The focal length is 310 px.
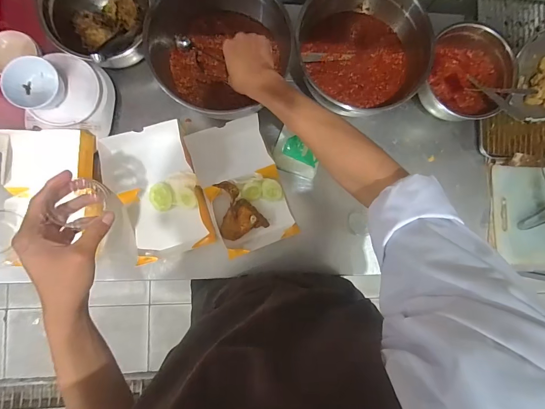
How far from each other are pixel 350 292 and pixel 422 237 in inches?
6.88

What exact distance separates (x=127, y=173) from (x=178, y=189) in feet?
0.353

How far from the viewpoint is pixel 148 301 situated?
1481 millimetres

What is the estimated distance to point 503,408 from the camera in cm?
13.9

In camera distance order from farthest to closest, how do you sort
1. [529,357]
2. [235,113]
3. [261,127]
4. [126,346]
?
[126,346], [261,127], [235,113], [529,357]

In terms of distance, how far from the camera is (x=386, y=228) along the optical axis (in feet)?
1.038

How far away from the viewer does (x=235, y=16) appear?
2.067ft

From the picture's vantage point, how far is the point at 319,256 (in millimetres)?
788

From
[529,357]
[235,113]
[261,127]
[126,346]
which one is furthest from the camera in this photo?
[126,346]

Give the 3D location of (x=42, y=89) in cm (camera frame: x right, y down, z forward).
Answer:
(-42.5, -21.3, 61.4)

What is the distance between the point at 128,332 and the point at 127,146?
1.071 meters

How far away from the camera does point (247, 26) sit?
25.06 inches

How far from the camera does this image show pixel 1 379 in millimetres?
1453

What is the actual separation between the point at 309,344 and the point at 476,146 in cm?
64.0

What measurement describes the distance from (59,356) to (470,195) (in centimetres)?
78.0

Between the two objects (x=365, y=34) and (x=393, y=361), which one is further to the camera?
(x=365, y=34)

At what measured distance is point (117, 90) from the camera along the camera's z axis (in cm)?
67.1

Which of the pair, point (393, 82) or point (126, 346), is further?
point (126, 346)

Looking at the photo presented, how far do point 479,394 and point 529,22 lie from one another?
0.916m

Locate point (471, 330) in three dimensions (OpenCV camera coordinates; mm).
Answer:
(118, 74, 176)

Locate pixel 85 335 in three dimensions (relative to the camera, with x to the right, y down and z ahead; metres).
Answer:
(-0.209, 0.148, 0.368)

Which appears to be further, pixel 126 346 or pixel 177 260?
pixel 126 346

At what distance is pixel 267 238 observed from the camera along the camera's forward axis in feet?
2.146
